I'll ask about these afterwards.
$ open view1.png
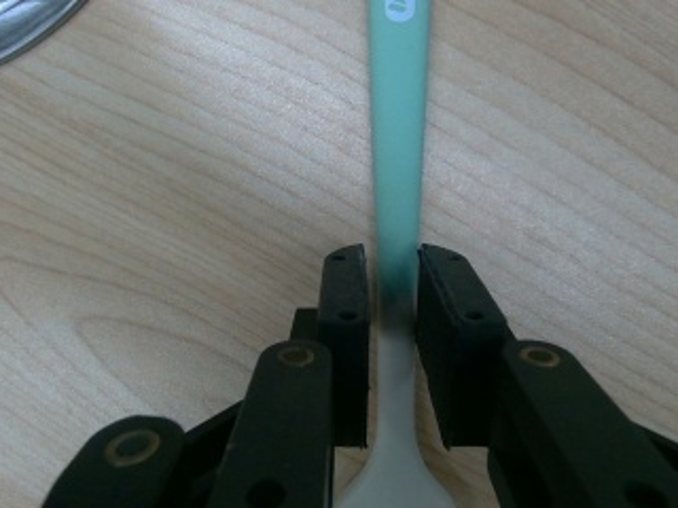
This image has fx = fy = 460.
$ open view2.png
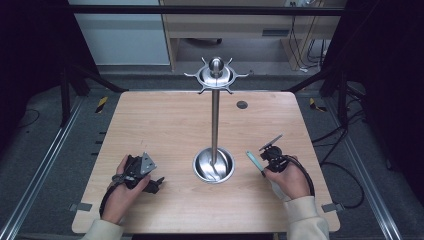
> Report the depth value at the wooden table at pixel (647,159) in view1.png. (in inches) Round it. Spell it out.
Four inches
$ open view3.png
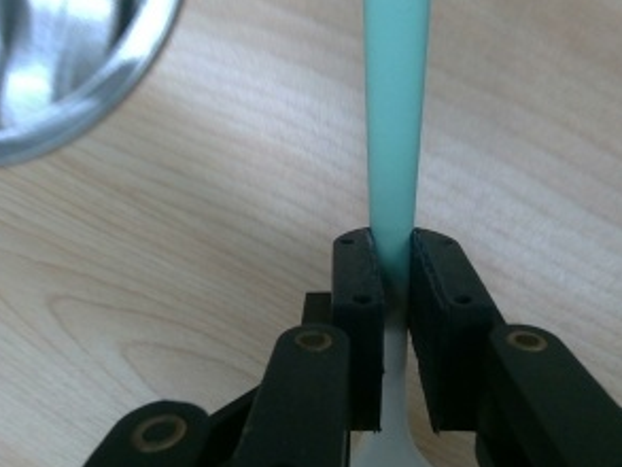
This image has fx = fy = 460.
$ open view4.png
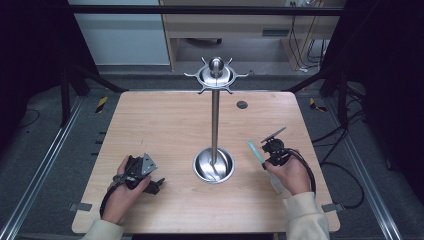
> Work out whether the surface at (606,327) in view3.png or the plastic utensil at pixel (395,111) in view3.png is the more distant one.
The surface at (606,327) in view3.png
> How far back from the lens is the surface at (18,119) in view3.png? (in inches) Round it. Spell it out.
Six inches
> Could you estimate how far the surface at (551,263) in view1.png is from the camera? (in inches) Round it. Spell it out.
Four inches
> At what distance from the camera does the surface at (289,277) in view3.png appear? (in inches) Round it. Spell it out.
Six inches
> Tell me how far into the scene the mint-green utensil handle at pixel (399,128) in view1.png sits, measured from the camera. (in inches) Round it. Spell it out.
Four inches
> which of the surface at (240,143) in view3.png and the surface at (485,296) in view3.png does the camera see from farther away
The surface at (240,143) in view3.png
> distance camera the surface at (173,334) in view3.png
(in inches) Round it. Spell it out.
Six inches
